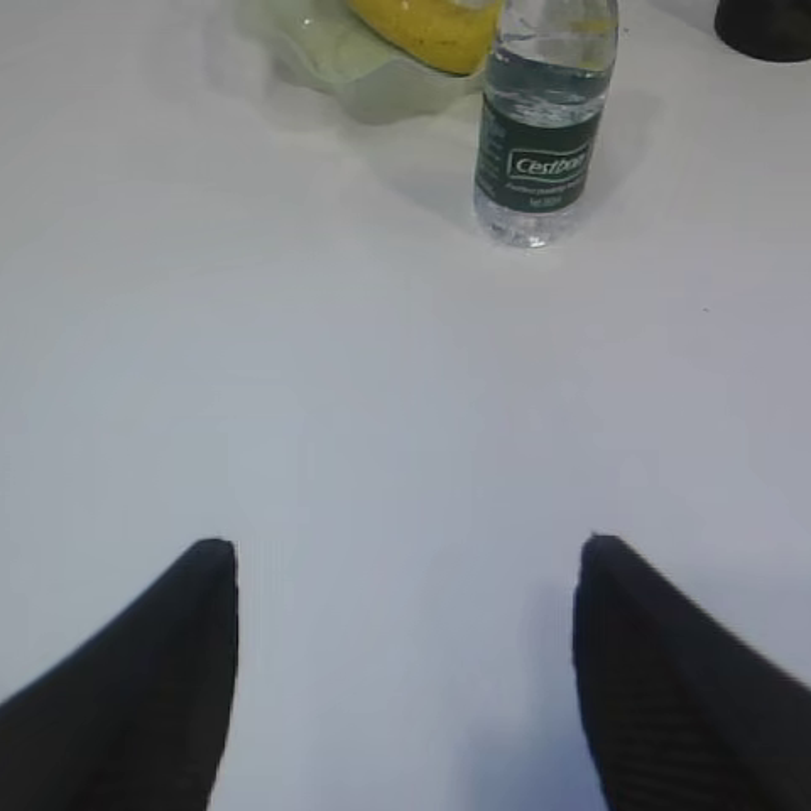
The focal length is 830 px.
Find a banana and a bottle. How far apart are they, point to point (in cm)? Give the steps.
Banana: at (448, 34), depth ≈ 53.3 cm
Bottle: at (553, 51), depth ≈ 37.2 cm
Offset in the image plane ≈ 8.2 cm
Depth offset = 53.3 − 37.2 = 16.1 cm
Total distance = √(offset in the image plane² + depth offset²) = √(8.2² + 16.1²) = 18.1 cm
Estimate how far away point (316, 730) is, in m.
0.314
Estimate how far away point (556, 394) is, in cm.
40.3
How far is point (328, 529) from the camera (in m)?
0.363
